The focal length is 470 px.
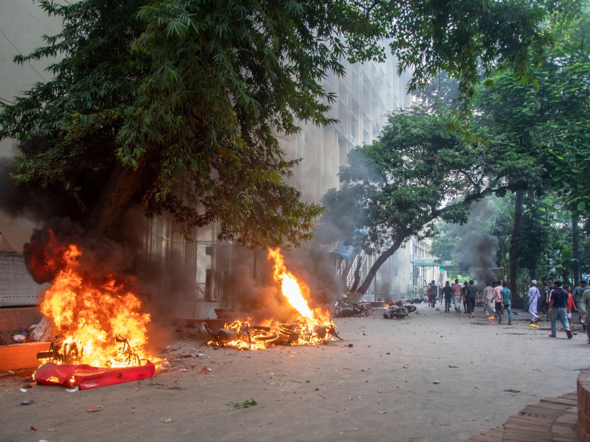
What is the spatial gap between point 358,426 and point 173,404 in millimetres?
2330

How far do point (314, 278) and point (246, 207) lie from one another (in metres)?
10.8

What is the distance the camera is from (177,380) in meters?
7.23

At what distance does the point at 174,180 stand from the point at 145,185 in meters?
2.74

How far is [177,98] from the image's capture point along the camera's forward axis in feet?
21.6

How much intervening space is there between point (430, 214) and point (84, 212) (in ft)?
51.9

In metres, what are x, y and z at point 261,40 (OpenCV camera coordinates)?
(-0.51, -2.77, 7.15)

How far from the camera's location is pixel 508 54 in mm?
8634

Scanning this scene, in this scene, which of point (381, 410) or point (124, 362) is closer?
point (381, 410)

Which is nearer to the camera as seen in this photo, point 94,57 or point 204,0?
point 204,0

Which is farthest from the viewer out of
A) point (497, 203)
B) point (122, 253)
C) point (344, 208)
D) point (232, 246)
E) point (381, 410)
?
point (497, 203)

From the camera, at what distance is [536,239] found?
92.7 ft

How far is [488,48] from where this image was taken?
8.70 m

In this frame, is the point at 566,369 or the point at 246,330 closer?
the point at 566,369

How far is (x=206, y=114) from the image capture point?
7.24 metres

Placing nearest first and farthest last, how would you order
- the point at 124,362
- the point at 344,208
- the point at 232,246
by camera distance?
the point at 124,362 < the point at 232,246 < the point at 344,208

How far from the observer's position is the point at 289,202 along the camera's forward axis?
8961mm

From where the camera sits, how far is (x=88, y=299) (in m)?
8.47

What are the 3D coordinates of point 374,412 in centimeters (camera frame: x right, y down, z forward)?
(91, 221, 540)

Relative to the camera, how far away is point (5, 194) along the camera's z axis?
33.5 feet

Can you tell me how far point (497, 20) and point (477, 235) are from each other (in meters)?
37.2

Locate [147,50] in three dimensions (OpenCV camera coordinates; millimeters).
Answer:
(-2032, -2353, 6406)

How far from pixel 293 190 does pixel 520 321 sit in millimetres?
15416
